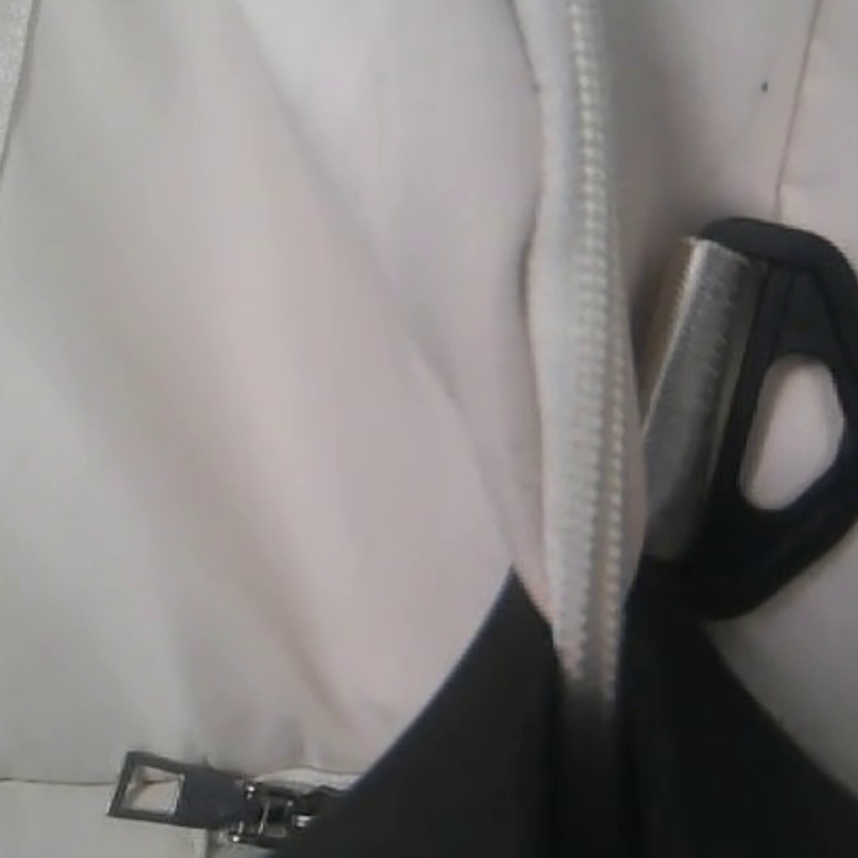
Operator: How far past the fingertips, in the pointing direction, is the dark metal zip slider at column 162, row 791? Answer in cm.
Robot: Approx. 2.9 cm
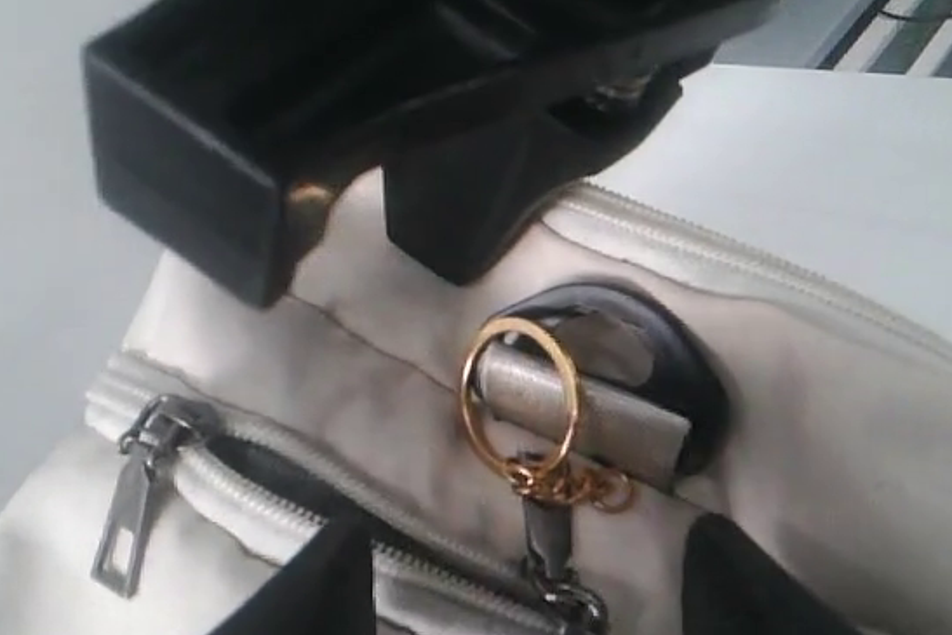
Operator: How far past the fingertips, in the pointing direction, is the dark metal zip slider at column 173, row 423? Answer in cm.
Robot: Approx. 3.0 cm
